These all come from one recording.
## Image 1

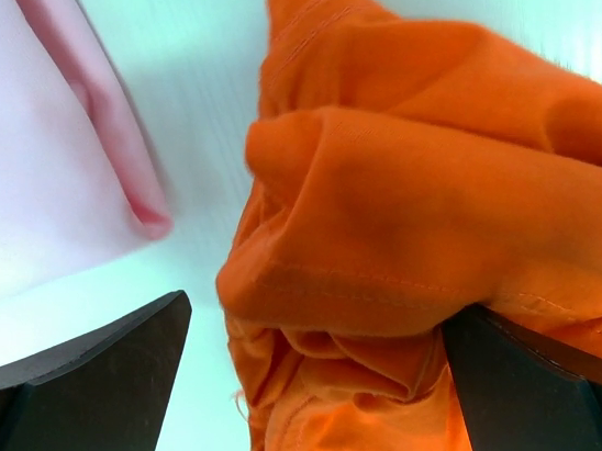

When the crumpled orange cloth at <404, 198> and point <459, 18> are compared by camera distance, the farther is point <459, 18>.
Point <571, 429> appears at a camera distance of 0.069 m.
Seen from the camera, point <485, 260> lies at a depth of 0.103 m.
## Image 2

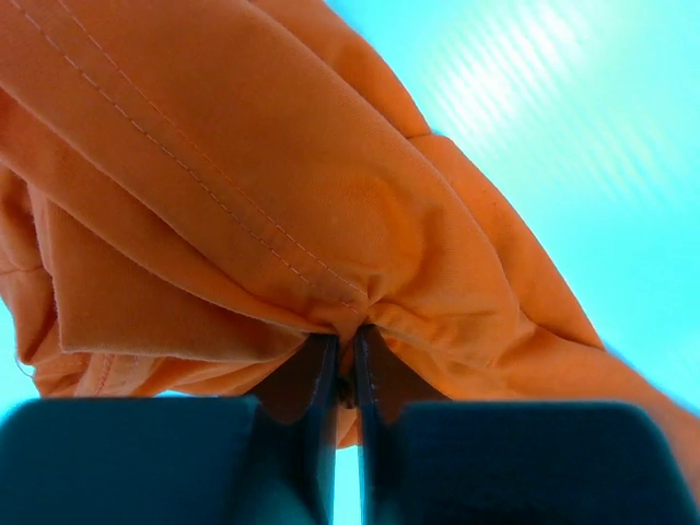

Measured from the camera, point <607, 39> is 0.133 m away.
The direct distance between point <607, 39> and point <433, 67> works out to 0.054 m.
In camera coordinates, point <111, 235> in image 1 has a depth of 0.163 m.
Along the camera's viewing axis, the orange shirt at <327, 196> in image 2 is 0.110 m out.
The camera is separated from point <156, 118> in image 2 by 0.097 m.
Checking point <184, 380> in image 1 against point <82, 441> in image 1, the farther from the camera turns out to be point <184, 380> in image 1.
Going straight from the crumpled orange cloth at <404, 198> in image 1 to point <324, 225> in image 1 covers 0.020 m.
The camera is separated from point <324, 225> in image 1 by 0.103 m.
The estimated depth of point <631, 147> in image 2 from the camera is 0.146 m.
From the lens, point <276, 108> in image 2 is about 0.103 m away.
